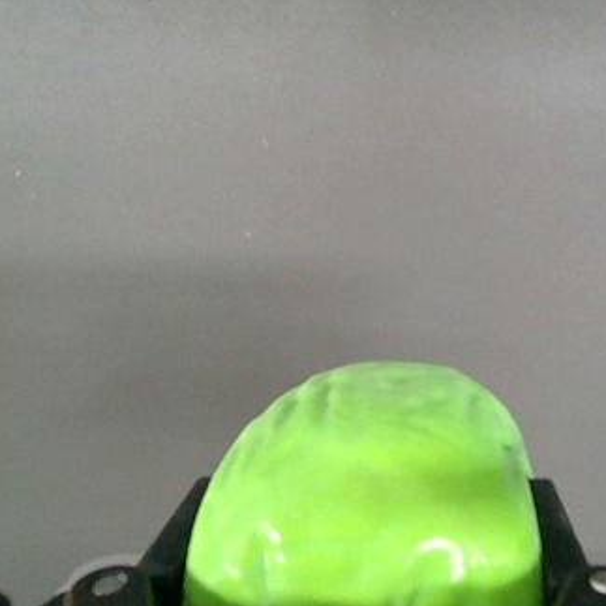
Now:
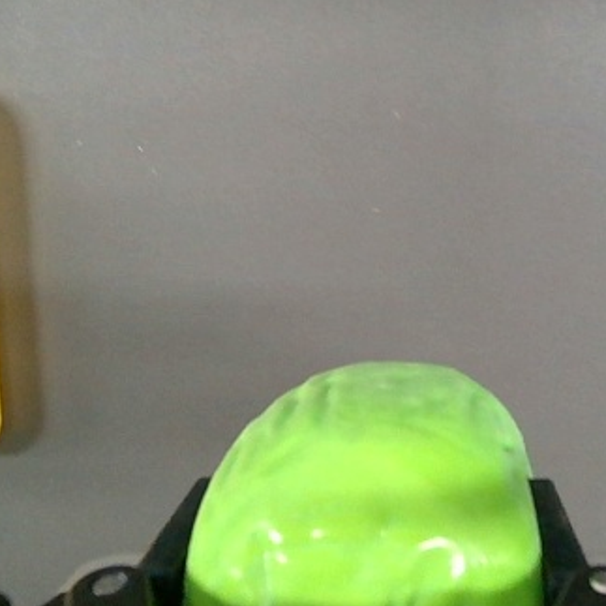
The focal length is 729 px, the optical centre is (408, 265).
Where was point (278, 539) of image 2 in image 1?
moved
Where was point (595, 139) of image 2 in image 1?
[458, 168]
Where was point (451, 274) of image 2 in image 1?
[322, 298]
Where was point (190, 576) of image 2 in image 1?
on the gripper
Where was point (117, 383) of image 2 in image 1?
[1, 401]
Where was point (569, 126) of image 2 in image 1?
[432, 155]
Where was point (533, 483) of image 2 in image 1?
on the gripper
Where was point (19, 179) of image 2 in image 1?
out of view
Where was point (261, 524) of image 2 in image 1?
on the gripper
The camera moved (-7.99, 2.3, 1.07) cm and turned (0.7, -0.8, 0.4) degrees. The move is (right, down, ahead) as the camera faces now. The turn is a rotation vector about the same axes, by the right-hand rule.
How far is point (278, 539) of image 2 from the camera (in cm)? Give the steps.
Match in image 1: it moved, so can't triangulate
Depth by eye ≈ 10.0 cm
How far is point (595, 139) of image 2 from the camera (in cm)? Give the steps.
Match in image 1: (458, 168)
Lens distortion: small
Without the rotation = (458, 168) rotated by (-0.7, 0.8, -0.4) degrees = (468, 177)
Disparity in x = 468 - 595 = -127 px
Pixels from centre = 468 - 408 = 60 px
Depth = (focal length × move right - pixels from centre × move ahead) / disparity = (729 × (-7.99) - 60 × 1.07) / (-127) = (-5824.71 - 64.2) / (-127) = -5888.91 / (-127) = 46.4 cm
